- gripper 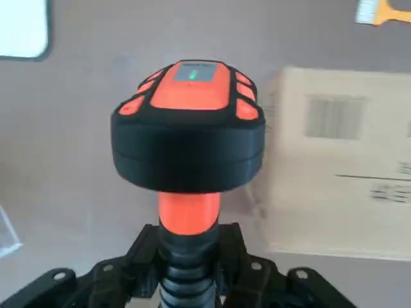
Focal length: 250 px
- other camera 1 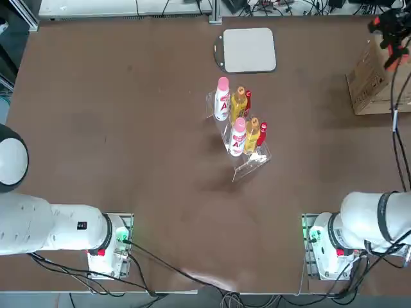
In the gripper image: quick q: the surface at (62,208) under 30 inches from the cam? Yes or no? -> yes
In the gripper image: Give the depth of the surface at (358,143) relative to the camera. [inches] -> The depth is 9.8 inches.
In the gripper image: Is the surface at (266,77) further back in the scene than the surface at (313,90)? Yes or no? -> yes
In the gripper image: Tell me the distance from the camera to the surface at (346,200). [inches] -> Depth: 10.2 inches.
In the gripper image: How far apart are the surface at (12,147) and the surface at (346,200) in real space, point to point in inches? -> Estimated: 23.9 inches.
